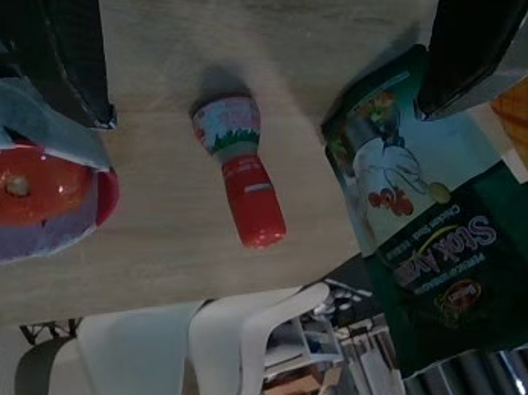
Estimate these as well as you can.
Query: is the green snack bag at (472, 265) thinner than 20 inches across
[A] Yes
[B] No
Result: [A]
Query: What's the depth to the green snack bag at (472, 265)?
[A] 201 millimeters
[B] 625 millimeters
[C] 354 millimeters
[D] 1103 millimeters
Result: [C]
